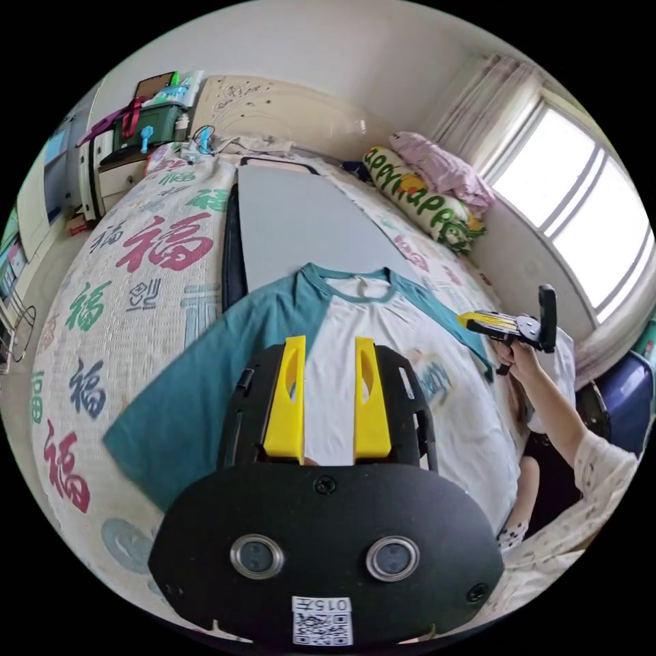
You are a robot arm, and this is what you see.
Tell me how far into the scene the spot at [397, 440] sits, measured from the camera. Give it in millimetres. Approximately 63 millimetres.
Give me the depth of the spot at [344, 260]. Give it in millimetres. 459 millimetres.
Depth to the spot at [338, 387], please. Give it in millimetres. The depth is 280 millimetres.
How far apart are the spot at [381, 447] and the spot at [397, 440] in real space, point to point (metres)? Close to 0.007 metres.
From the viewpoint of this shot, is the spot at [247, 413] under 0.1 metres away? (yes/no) yes
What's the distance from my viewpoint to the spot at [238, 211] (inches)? 17.2 inches or so.
